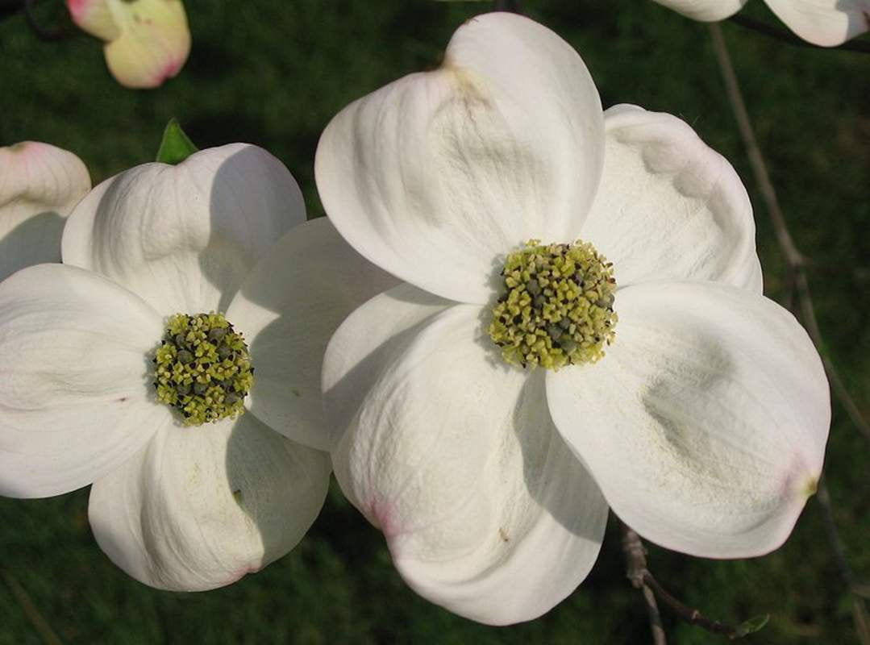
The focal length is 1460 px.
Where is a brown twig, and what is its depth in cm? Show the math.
Position in the image: (689, 610)
Opposite edges: (643, 581), (736, 637)
Size in pixels = √((736 − 643)² + (637 − 581)²) = 109 px
Physical size ≈ 1.5 cm
Distance from the camera = focal length × physical size ÷ size in pixels = 1460 × 1.5 ÷ 109 = 20.1 cm
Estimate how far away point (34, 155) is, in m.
0.20
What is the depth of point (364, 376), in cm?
18.0
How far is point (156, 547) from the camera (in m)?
0.19
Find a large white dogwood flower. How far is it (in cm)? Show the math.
Position in the image: (568, 305)
Opposite edges: (450, 43), (663, 544)
Size in pixels = √((663 − 450)² + (544 − 43)²) = 544 px
Physical size ≈ 6.9 cm
Distance from the camera = focal length × physical size ÷ size in pixels = 1460 × 6.9 ÷ 544 = 18.5 cm
